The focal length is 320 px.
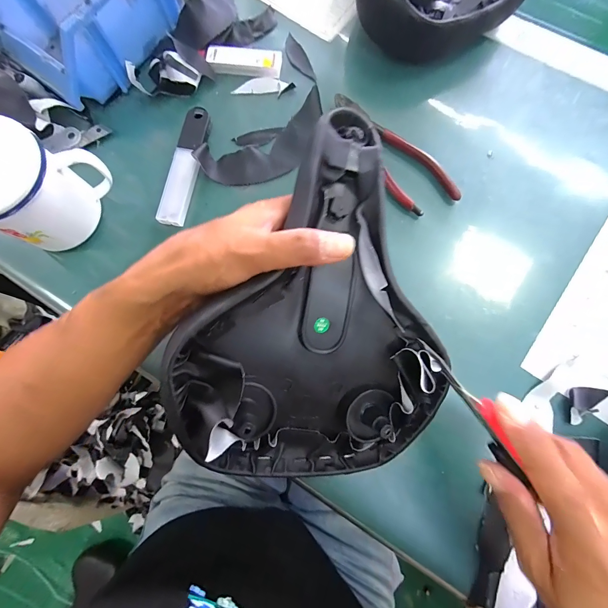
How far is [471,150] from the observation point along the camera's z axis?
32.2cm

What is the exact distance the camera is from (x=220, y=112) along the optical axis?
1.127 ft

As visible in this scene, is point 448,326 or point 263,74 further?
point 263,74

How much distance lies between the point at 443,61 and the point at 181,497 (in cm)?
59.5

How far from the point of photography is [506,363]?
287 mm

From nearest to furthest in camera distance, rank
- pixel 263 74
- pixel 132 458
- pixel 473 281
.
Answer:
pixel 473 281, pixel 263 74, pixel 132 458

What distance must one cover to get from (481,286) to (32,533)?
56.96 inches

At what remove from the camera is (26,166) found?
0.774 ft

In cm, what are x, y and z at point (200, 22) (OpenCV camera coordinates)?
(-11.3, -30.8, 34.3)

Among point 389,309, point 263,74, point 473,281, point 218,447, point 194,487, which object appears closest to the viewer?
point 218,447

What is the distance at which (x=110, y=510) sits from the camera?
81.9 cm

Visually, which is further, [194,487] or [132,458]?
[132,458]

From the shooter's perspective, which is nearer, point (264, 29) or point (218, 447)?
point (218, 447)

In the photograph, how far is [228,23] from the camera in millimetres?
357

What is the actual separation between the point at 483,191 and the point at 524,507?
0.270 m

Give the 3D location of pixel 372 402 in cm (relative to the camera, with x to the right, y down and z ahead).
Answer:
(4.8, 7.0, 22.4)

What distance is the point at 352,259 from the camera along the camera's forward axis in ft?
0.686

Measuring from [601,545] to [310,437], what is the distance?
0.161 metres

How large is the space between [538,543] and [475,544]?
0.368 ft

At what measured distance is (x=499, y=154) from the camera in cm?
32.0

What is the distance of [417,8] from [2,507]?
0.536 meters

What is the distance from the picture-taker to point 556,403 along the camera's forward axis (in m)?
0.274

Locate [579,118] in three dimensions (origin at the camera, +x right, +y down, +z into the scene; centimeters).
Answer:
(28.6, -19.3, 32.6)
